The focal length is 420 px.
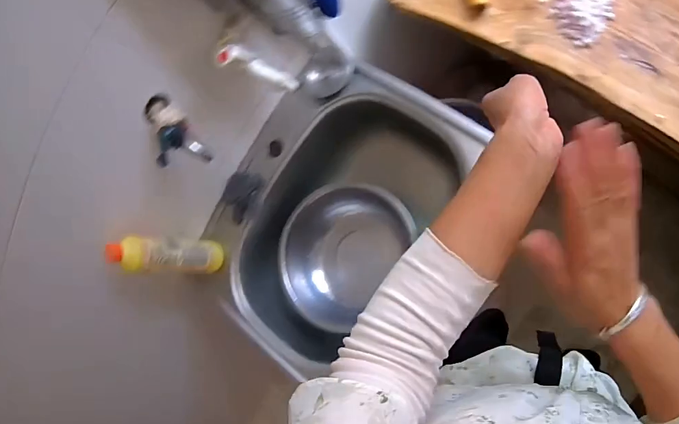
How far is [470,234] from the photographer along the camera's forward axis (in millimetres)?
309

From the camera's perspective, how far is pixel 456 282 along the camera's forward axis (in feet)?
0.993

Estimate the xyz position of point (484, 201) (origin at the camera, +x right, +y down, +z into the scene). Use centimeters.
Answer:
(10.9, -0.8, 30.6)

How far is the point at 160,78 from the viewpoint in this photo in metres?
0.505

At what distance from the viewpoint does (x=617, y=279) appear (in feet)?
0.842

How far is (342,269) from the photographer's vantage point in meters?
0.780

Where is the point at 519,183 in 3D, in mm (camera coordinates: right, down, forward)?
(135, -22, 298)

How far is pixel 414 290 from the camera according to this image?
31.1 cm

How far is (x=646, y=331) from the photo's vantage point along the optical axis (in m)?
0.256

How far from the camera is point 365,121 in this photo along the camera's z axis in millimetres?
741

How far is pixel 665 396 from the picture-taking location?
0.250m
